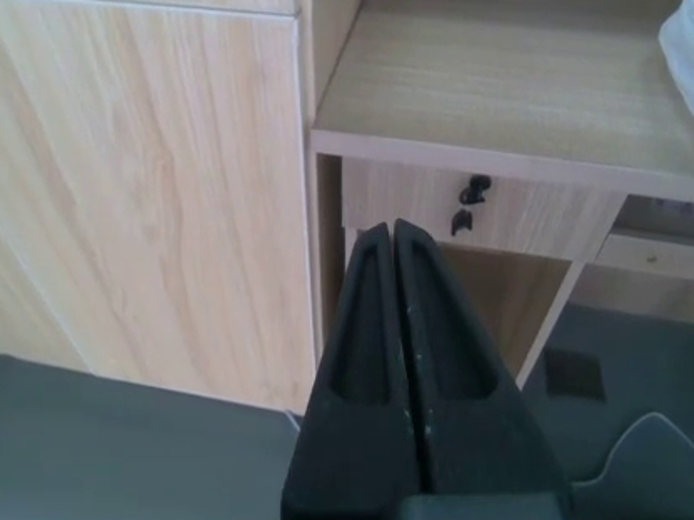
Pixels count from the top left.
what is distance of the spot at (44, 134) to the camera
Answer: 0.54 m
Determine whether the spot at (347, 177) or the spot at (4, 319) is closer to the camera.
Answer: The spot at (347, 177)
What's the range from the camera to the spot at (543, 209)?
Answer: 0.51 m
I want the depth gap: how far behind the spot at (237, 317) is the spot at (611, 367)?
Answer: 0.30 m
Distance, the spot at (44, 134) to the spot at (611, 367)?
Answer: 0.96 m
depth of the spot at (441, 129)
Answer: 0.48 m
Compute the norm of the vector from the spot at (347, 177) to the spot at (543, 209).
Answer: 0.18 m
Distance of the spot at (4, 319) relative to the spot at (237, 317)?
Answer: 0.40 m
